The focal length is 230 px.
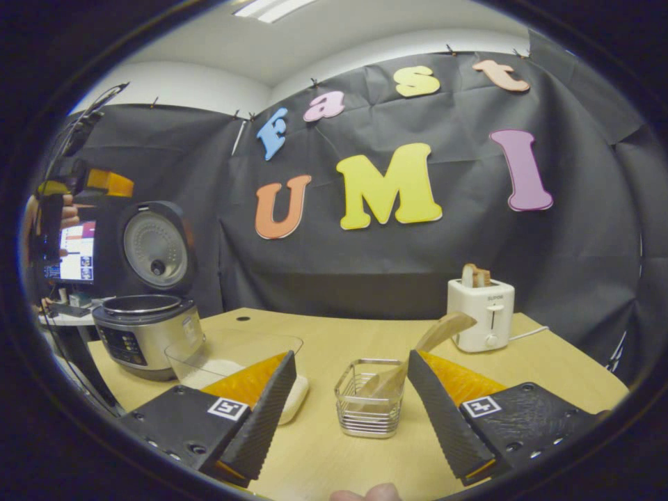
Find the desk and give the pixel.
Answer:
[552,362]

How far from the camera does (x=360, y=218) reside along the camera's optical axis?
2.532ft

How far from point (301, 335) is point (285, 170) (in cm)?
81.1

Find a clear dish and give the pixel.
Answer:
(232, 351)

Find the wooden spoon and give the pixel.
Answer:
(423, 348)

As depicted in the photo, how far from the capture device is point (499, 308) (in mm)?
367

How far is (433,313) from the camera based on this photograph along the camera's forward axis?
25.52 inches

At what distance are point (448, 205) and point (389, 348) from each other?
0.484 m

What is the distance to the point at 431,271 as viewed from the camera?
0.637 meters

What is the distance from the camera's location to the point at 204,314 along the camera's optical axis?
43.81 inches

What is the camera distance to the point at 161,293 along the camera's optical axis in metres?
0.439

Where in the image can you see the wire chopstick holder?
(367, 404)

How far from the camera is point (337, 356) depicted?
1.571ft

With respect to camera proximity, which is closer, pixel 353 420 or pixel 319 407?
pixel 353 420

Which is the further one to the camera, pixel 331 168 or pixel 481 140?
pixel 331 168

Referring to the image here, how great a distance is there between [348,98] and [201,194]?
969mm

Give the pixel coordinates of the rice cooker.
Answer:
(145, 330)

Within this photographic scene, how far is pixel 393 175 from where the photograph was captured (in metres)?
0.709

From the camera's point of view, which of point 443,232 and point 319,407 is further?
point 443,232

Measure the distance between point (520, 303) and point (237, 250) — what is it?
1220 mm

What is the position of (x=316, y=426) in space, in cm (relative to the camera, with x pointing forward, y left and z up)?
(22.1, 2.9, -26.8)

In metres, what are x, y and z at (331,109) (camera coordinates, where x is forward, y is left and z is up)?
(0.900, 0.024, 0.762)

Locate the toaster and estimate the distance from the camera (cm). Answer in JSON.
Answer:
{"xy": [481, 313], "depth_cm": 38.6}
